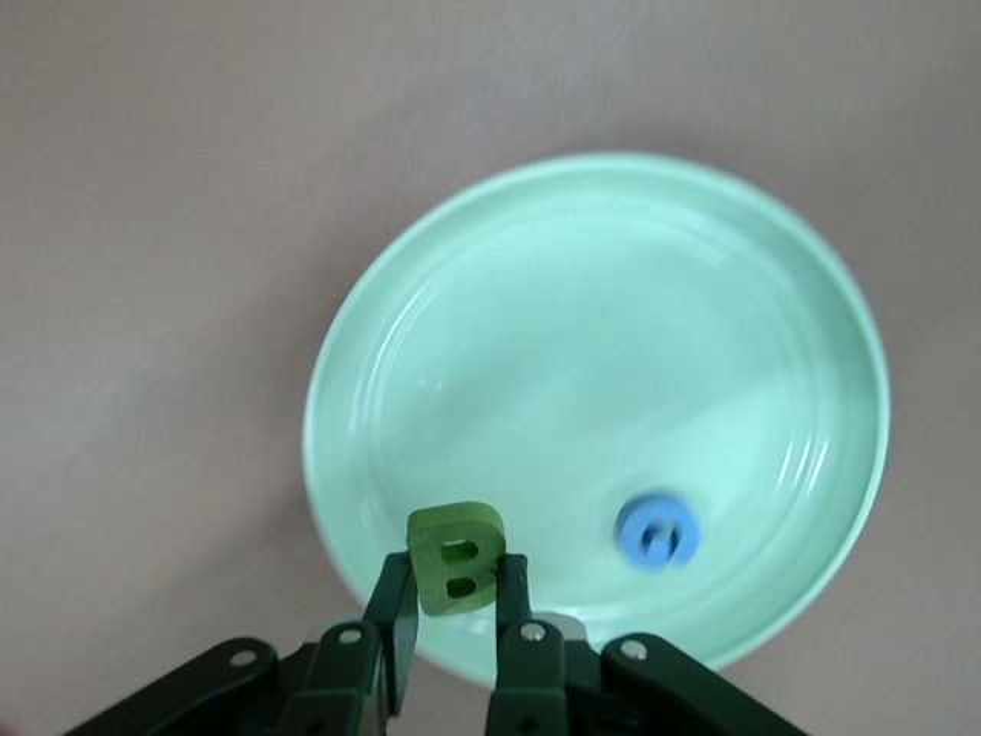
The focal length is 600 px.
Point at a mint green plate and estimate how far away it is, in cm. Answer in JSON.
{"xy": [598, 330], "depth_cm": 21.1}
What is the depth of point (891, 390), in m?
0.22
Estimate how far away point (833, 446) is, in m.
0.21
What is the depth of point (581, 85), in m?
0.19
